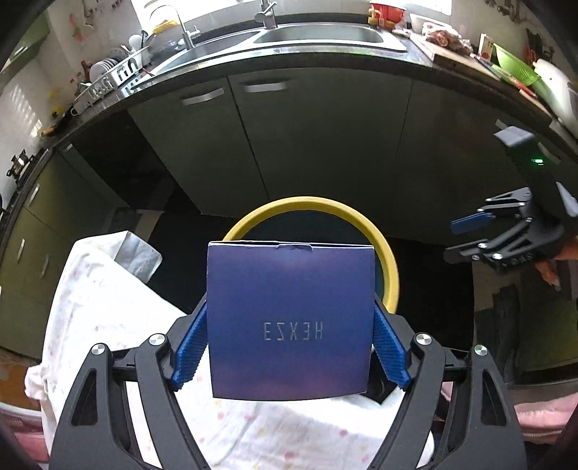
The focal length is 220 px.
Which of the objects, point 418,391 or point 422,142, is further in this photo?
point 422,142

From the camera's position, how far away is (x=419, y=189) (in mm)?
578

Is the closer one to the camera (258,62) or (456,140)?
(258,62)

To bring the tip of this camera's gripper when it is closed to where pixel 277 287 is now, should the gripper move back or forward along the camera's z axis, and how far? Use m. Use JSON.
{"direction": "back", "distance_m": 0.041}

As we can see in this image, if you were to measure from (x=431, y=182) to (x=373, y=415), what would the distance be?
608 mm

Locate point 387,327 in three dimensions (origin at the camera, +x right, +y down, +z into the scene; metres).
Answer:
(0.043, 0.038, 0.082)

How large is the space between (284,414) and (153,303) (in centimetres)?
19.2

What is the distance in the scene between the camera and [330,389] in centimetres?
8.5

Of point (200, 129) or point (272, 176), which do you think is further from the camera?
point (272, 176)

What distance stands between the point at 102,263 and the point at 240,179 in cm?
56.6

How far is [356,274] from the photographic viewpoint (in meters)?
0.093

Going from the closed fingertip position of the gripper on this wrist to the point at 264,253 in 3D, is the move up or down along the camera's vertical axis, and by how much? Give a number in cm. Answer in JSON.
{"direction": "up", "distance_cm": 2.9}

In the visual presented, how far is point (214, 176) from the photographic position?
760mm

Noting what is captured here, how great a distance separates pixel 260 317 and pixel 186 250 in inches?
42.64

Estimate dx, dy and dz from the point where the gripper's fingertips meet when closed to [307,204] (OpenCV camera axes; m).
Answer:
(0.028, -0.080, 0.168)

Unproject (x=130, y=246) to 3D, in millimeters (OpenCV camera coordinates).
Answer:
(-332, 17, 388)

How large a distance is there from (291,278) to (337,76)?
0.440 m

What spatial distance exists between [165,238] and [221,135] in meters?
0.788

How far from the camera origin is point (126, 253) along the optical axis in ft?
1.232

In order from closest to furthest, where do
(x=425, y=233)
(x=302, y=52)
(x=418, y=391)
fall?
(x=418, y=391) < (x=302, y=52) < (x=425, y=233)

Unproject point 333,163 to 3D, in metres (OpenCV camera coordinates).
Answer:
(0.130, -0.208, 0.585)

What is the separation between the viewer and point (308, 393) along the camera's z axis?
0.084 metres

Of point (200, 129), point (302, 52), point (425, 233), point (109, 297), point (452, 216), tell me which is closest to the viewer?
point (109, 297)

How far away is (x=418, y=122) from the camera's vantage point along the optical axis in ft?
1.273

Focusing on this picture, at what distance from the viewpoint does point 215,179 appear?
2.555 feet

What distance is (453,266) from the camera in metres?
0.808

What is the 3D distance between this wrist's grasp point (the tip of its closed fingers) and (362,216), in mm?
185
